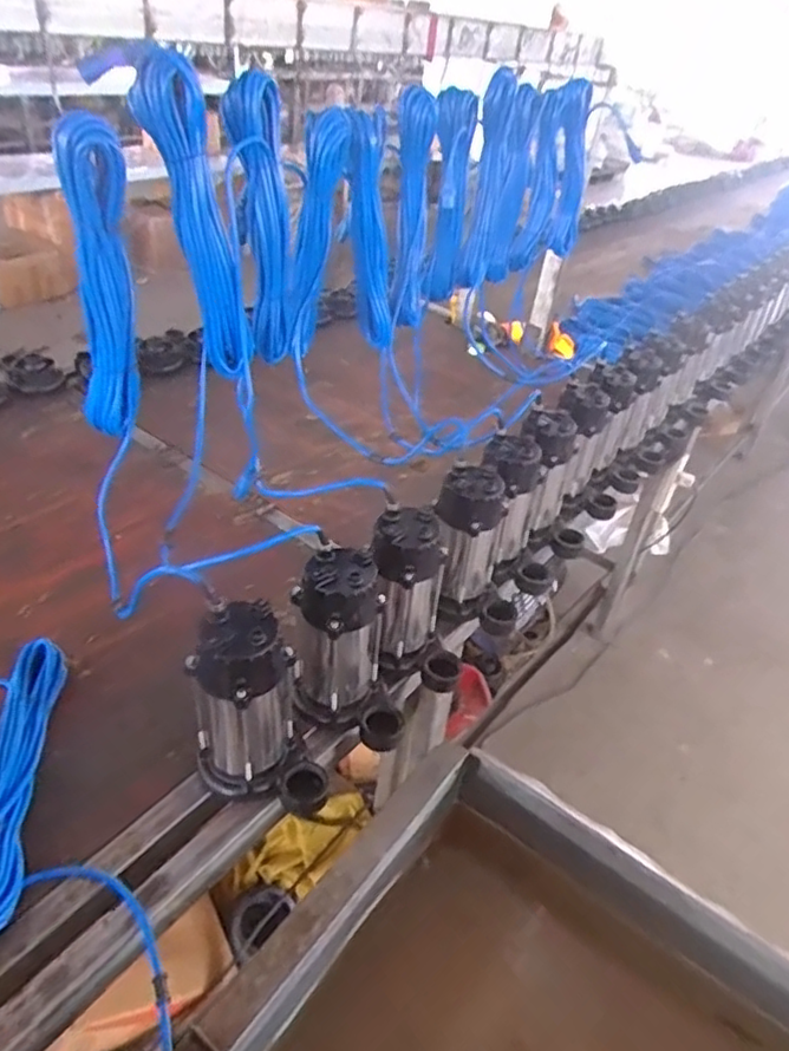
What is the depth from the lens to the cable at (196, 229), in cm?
86.2
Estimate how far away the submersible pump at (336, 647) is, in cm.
86.3
